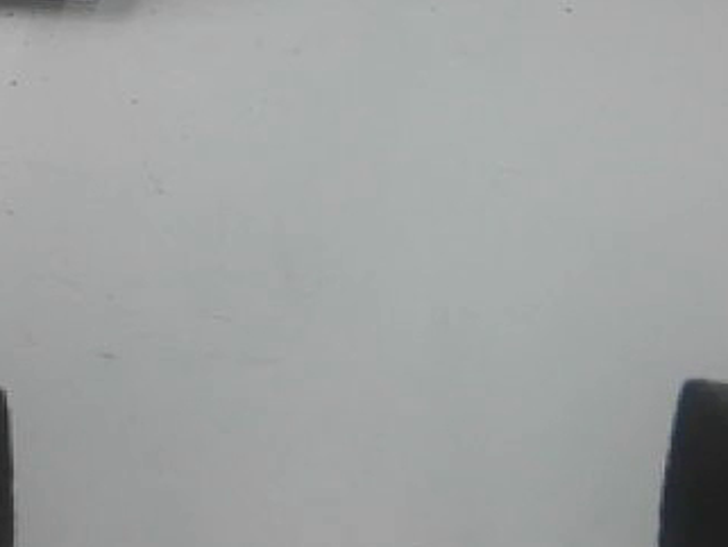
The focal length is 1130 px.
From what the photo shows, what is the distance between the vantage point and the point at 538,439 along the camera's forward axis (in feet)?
1.328

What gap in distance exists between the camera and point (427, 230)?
459 mm

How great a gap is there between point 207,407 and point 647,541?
15.5 cm

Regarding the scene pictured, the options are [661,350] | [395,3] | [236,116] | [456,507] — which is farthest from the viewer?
[395,3]

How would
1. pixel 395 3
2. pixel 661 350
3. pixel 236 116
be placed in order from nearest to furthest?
pixel 661 350 < pixel 236 116 < pixel 395 3

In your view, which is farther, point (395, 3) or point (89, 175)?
point (395, 3)

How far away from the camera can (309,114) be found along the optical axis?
496 mm

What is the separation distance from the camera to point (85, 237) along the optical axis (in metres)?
0.449

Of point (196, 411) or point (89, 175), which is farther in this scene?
point (89, 175)

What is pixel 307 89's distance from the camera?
19.92 inches

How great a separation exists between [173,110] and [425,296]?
5.74 inches

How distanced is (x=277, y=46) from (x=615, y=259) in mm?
186

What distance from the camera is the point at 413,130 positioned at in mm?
493

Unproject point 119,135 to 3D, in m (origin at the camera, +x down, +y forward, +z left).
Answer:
(-0.060, 0.484, 0.106)

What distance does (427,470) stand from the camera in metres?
0.394

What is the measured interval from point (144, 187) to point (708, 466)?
0.380m

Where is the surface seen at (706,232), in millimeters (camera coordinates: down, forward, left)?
(-17, 467, -139)

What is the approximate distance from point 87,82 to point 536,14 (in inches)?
8.55

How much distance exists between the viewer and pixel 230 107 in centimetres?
49.7

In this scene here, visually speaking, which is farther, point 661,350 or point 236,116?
point 236,116

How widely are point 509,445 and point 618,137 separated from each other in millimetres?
165

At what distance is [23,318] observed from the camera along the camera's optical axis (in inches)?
16.73

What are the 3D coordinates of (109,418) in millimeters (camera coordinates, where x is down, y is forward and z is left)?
(50, 401, 89)
